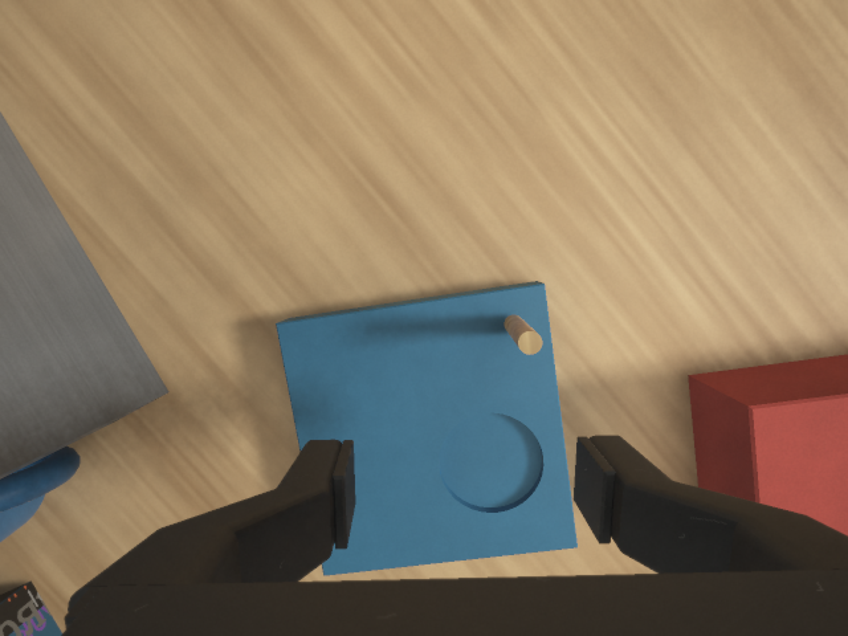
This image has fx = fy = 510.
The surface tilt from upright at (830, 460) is 90 deg.
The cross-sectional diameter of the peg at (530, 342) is 0.6 centimetres.
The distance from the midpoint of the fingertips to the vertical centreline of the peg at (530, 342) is 3.1 centimetres.
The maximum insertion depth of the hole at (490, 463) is 0.4 centimetres.
